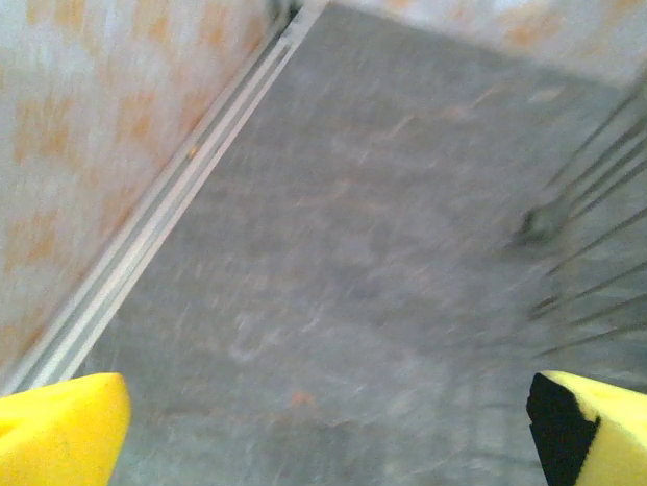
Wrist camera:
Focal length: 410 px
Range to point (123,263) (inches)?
14.6 in
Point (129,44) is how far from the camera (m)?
0.343 m
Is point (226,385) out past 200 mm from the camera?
Yep
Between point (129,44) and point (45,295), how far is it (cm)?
23.3 cm
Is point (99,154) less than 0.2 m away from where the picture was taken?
Nope
